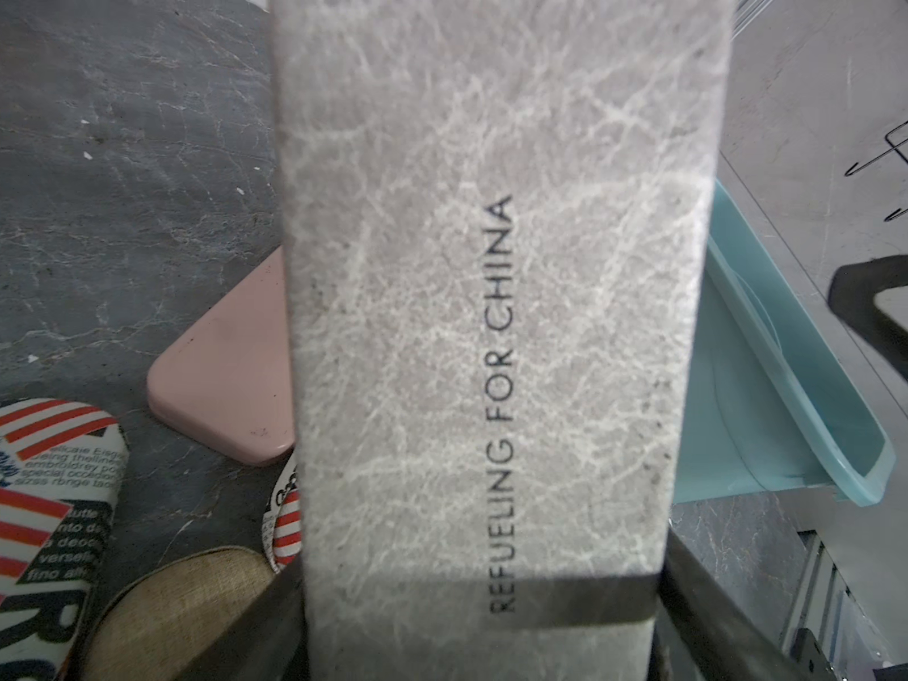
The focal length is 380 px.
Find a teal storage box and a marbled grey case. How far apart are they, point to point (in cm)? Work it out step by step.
Teal storage box: at (781, 427), depth ≈ 23.7 cm
Marbled grey case: at (500, 138), depth ≈ 5.4 cm
Gap across the image ≈ 19.9 cm
Depth gap = 23.7 - 5.4 = 18.3 cm
Distance = √(gap across the image² + depth gap²) = √(19.9² + 18.3²) = 27.0 cm
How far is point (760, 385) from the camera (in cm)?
24.4
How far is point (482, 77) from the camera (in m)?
0.053
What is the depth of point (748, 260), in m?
0.427
